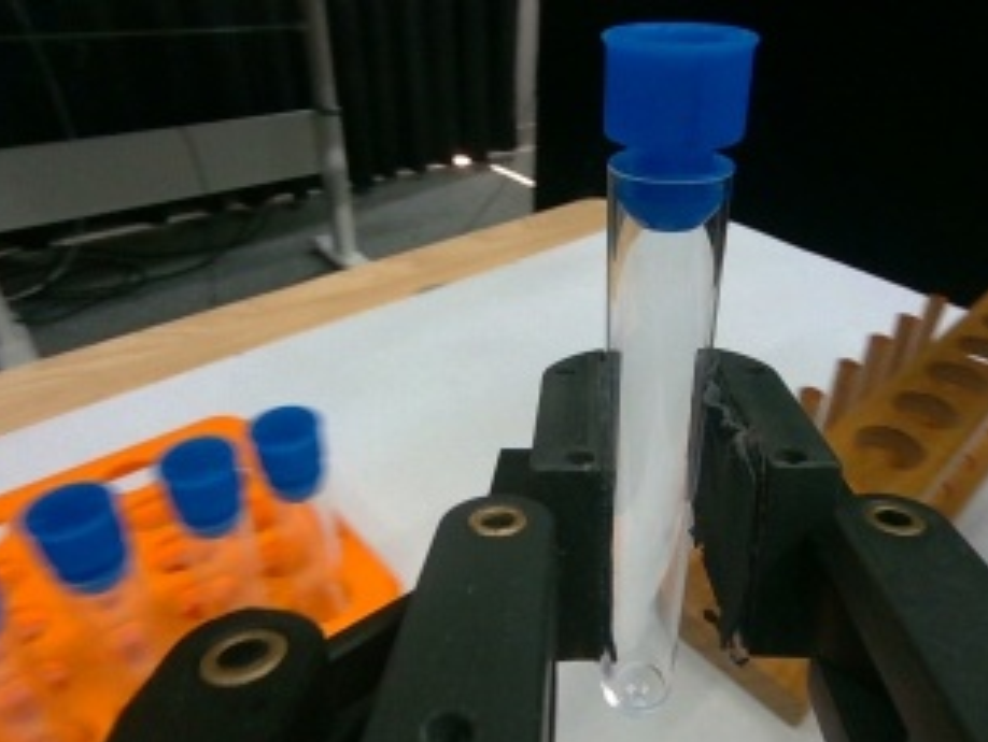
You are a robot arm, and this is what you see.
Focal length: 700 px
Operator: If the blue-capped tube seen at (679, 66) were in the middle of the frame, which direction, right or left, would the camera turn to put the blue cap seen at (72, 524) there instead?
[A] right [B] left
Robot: [B] left
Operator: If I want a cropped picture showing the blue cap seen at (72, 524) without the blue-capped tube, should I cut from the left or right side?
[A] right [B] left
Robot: [A] right
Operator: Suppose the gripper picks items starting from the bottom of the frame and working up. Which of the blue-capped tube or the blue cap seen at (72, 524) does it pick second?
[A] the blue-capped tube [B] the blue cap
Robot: [A] the blue-capped tube
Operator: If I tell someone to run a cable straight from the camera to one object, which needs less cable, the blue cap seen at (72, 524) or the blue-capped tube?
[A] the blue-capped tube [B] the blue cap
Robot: [A] the blue-capped tube
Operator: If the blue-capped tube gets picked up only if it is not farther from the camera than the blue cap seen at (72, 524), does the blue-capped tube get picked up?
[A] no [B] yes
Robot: [B] yes
